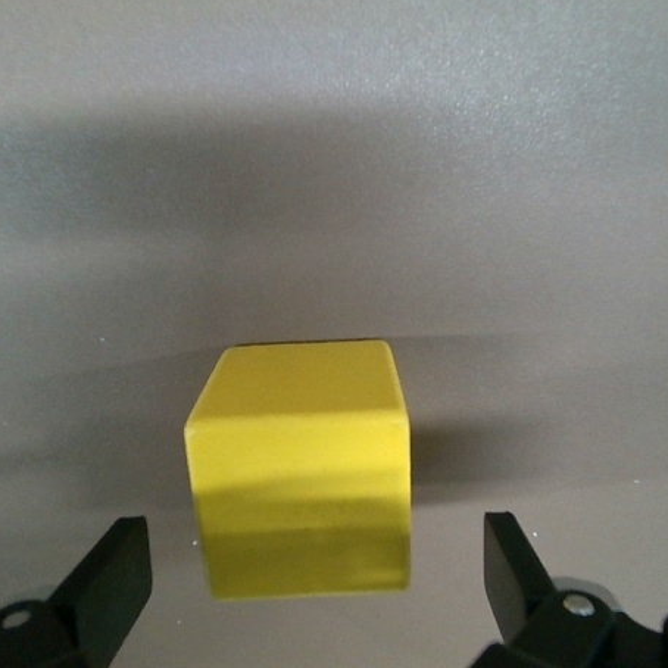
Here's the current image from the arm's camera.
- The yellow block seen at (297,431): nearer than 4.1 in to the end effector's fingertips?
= yes
